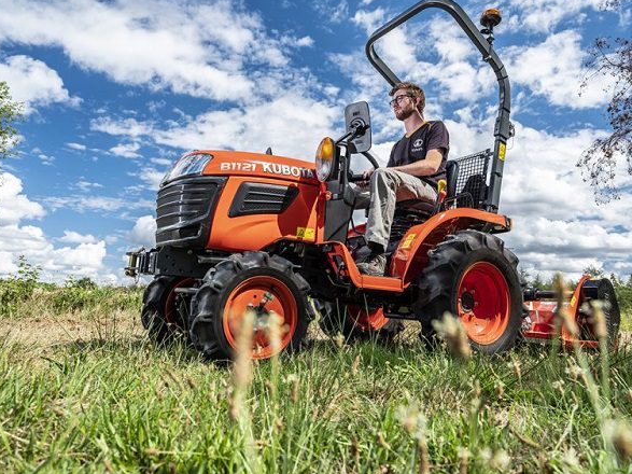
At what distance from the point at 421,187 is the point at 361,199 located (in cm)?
48

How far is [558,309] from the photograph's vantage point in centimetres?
121

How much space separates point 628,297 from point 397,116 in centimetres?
1475

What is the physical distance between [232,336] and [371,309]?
2030mm

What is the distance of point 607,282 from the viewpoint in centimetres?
493

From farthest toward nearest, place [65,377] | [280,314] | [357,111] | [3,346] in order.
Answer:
[357,111] → [280,314] → [3,346] → [65,377]

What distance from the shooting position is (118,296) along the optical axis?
827 centimetres

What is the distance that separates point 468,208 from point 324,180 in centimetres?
132

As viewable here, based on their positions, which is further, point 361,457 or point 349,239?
point 349,239

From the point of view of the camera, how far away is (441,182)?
4575mm

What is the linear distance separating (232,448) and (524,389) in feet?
5.89

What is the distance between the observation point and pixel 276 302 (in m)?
3.69

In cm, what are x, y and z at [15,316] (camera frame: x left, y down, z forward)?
(352, 93, 671)

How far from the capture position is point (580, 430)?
2.18 meters

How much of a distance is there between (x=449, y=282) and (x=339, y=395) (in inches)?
82.2

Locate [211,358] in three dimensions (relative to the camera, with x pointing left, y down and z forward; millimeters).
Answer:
(634, 735, 3473)

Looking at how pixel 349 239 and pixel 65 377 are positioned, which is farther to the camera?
pixel 349 239

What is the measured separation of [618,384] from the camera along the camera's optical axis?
2935mm

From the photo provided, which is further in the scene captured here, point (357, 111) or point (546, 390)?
point (357, 111)

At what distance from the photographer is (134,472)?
1564 mm

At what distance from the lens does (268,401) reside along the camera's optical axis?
2.20m

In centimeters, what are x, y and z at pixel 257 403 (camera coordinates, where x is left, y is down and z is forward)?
(21, 60, 207)

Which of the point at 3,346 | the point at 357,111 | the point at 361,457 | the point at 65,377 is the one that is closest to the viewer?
the point at 361,457
